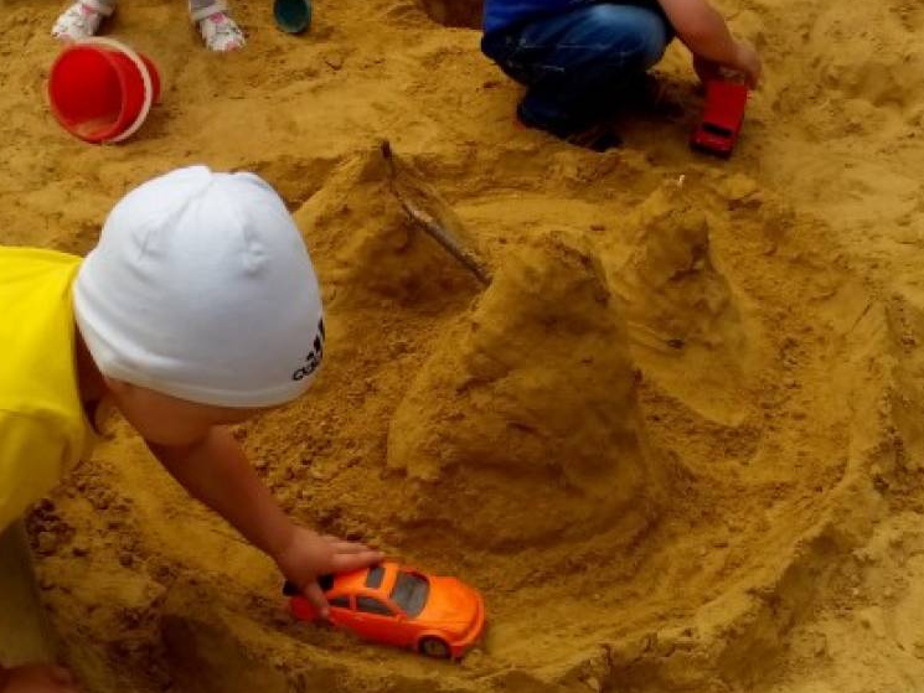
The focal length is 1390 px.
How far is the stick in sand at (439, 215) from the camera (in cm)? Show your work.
Edges: (378, 150), (492, 279)
True size ≈ 35.2 cm
Size in pixels = √((492 - 378)² + (279 - 150)²) = 172 px
Distance from the camera = focal length · true size / size in pixels = 1390 · 35.2 / 172 = 284.5 cm
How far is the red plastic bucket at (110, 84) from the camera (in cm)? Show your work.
Edges: (46, 90), (160, 90)
True size ≈ 30.2 cm
Size in pixels = 160 - 46 = 114 px
Distance from the camera = focal length · true size / size in pixels = 1390 · 30.2 / 114 = 368.2 cm
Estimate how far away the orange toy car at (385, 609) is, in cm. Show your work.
Edges: (285, 590), (480, 640)
True size ≈ 32.1 cm
Size in pixels = √((480 - 285)² + (640 - 590)²) = 201 px
Distance from the camera = focal length · true size / size in pixels = 1390 · 32.1 / 201 = 222.0 cm
